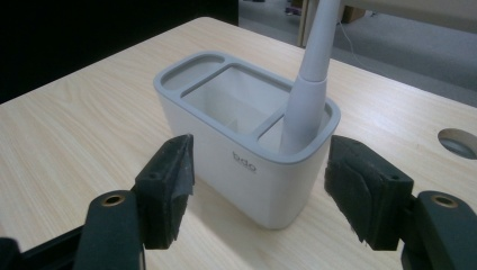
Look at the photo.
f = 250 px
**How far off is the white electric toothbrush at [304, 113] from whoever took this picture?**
14.9 centimetres

